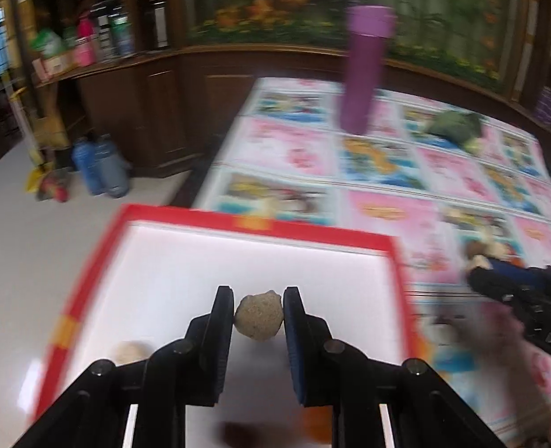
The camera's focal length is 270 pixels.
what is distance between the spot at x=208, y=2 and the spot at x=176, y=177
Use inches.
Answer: 40.8in
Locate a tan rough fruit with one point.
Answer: x=259, y=316
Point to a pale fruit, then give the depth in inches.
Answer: x=132, y=352, 5.7in
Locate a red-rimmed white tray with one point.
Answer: x=252, y=223
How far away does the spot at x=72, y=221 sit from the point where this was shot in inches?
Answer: 50.8in
